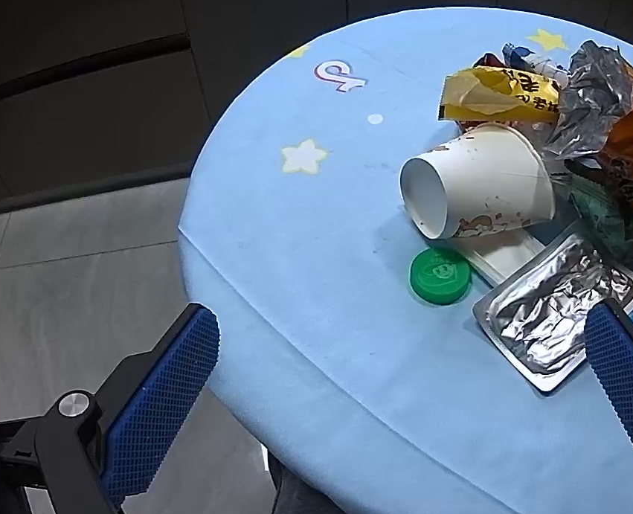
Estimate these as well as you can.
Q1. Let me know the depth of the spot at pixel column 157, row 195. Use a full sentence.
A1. Along the camera's viewing axis, the spot at pixel column 157, row 195 is 1.147 meters out.

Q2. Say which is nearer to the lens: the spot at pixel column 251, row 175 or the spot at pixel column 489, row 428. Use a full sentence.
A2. The nearer to the camera, of the spot at pixel column 251, row 175 and the spot at pixel column 489, row 428, is the spot at pixel column 489, row 428.

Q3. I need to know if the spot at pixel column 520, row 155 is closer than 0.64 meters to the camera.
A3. Yep

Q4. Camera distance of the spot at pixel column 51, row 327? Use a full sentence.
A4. From the lens, the spot at pixel column 51, row 327 is about 0.950 meters away.

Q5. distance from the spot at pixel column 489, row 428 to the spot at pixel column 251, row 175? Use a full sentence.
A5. A straight line from the spot at pixel column 489, row 428 to the spot at pixel column 251, row 175 would be 0.241 meters long.

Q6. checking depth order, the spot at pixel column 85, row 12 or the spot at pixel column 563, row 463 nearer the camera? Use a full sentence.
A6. Of the two, the spot at pixel column 85, row 12 and the spot at pixel column 563, row 463, the one nearest the camera is the spot at pixel column 563, row 463.

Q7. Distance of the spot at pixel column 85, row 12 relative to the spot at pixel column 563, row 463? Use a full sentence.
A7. distance from the spot at pixel column 563, row 463 to the spot at pixel column 85, row 12 is roughly 1.008 meters

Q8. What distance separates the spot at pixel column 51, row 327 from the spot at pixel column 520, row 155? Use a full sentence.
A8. From the spot at pixel column 51, row 327 to the spot at pixel column 520, row 155 it is 1.056 meters.

